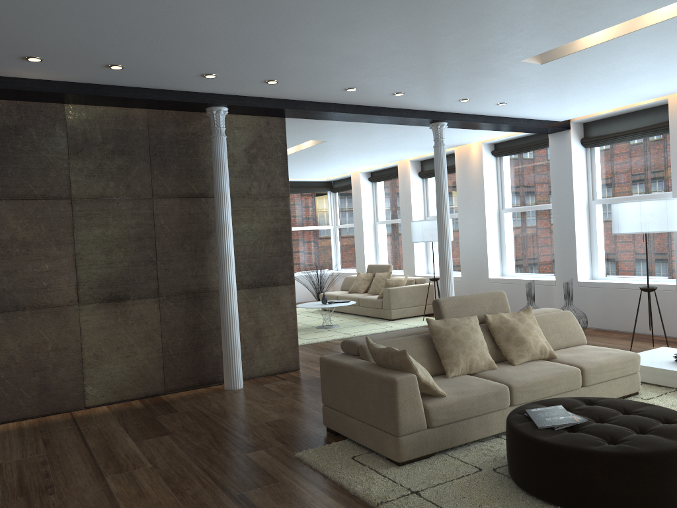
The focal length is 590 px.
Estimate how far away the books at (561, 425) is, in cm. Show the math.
Opposite edges: (527, 416), (584, 417)
Physical span ≈ 32.9 cm
Apparent span = sqrt((584 - 527)^2 + (417 - 416)^2) = 57 px
Depth = focal length * physical span / apparent span = 590 * 32.9 / 57 = 340.5 cm
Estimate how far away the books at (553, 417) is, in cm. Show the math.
Opposite edges: (535, 423), (581, 417)
Physical span ≈ 27.0 cm
Apparent span = sqrt((581 - 535)^2 + (423 - 417)^2) = 46 px
Depth = focal length * physical span / apparent span = 590 * 27.0 / 46 = 346.3 cm
